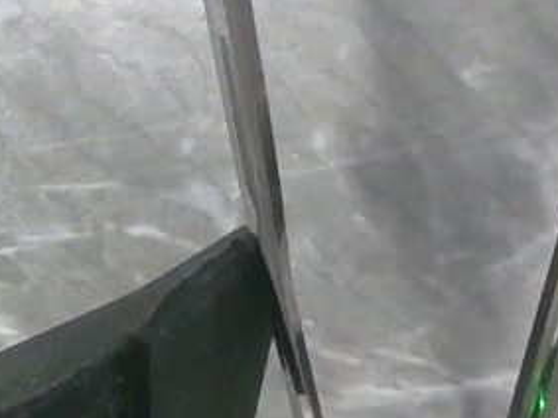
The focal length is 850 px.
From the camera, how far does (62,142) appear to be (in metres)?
0.187

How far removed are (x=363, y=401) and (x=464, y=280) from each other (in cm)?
4.3

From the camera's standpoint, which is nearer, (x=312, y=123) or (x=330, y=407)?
(x=312, y=123)

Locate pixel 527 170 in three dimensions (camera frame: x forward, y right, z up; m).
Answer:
(0.175, 0.052, 0.008)

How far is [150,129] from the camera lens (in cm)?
18.3

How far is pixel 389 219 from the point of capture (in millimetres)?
186

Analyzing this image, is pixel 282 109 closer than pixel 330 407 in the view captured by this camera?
Yes

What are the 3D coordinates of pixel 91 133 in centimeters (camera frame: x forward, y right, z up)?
(18.5, -3.7, 1.6)

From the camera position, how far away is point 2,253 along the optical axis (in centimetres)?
20.4

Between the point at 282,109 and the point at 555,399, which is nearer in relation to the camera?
the point at 282,109

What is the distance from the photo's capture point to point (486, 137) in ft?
0.565

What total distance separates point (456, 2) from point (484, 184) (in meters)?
0.041

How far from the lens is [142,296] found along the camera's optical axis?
0.117 m

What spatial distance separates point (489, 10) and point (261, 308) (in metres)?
0.070

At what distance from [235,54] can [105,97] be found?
0.028 meters

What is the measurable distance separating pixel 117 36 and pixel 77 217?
0.043 meters

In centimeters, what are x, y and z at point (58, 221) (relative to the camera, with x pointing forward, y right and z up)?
(19.8, -4.6, -0.2)

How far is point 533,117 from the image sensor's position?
0.168 meters

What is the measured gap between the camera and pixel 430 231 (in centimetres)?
18.6

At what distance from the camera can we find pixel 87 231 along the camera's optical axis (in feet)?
0.650
